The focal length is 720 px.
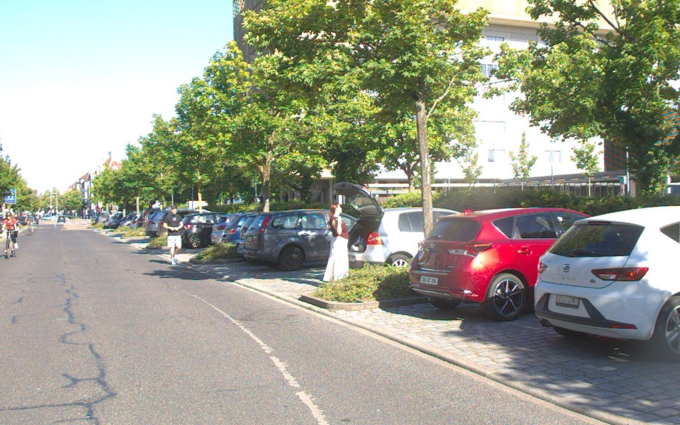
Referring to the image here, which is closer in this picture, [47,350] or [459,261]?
[47,350]

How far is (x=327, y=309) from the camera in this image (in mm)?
11728

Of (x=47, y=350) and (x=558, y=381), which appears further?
(x=47, y=350)

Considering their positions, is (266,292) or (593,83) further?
(593,83)

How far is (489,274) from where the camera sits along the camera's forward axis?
31.5 feet

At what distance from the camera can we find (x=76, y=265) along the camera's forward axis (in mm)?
23975

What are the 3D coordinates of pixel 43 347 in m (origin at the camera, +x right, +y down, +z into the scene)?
(-3.61, 1.57, 8.95)

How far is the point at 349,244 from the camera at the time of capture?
14.5 meters

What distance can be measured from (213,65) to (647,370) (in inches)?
772

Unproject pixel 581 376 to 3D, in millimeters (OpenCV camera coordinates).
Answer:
(2310, 1500, 6842)

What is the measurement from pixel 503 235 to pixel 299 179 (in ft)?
118

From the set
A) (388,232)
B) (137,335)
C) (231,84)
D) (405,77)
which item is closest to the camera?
(137,335)

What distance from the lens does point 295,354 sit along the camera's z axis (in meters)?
8.13

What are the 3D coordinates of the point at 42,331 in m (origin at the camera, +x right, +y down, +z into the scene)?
(-4.23, 1.61, 10.47)

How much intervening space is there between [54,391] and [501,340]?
194 inches

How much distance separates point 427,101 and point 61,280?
10.6m

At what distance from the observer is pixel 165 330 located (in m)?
9.98

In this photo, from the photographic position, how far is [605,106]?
67.2 feet

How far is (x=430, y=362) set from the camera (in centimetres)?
791

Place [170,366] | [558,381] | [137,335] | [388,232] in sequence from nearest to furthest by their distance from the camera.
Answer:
[558,381], [170,366], [137,335], [388,232]

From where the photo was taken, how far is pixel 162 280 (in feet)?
58.7

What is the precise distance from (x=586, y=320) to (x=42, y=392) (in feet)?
17.3

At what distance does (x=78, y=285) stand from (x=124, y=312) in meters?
5.58
